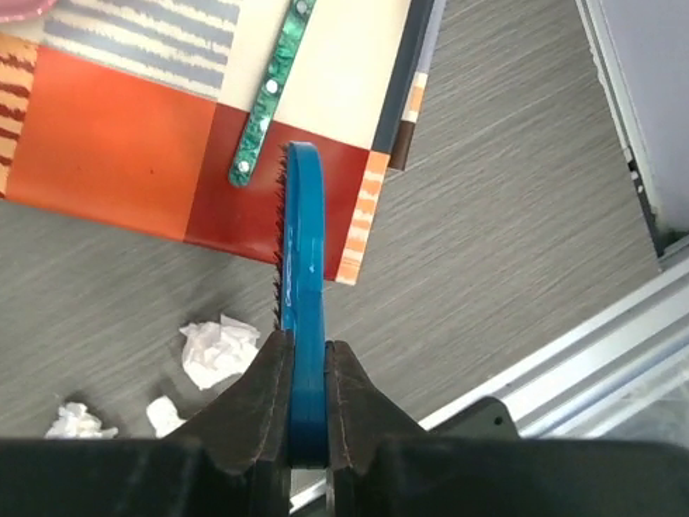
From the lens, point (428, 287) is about 356 millimetres away.
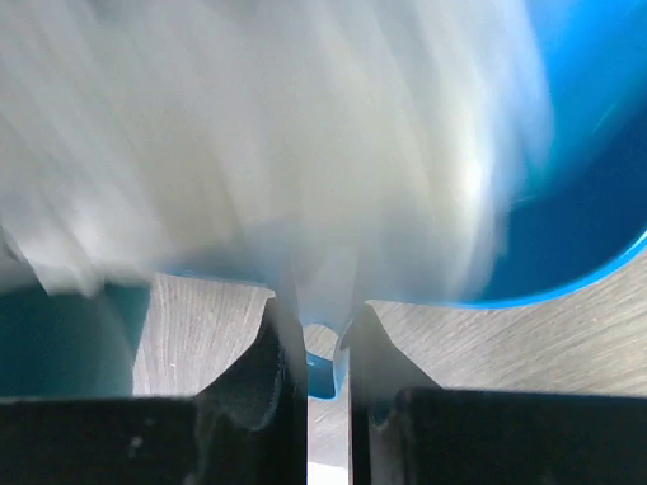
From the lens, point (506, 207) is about 109 millimetres away.
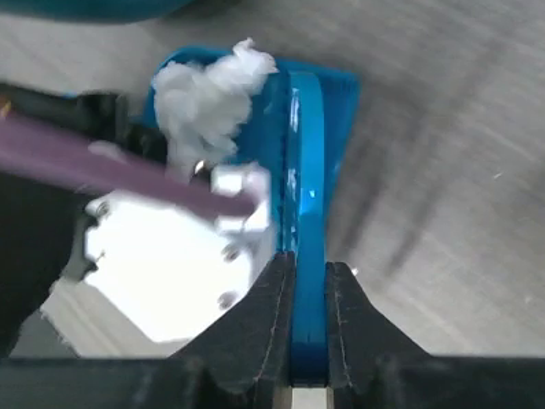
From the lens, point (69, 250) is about 132 millimetres away.
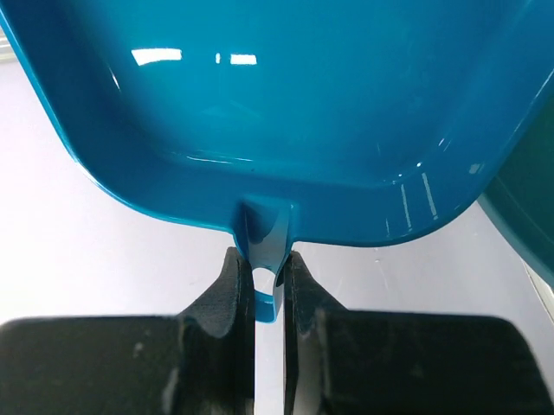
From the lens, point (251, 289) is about 94 millimetres away.
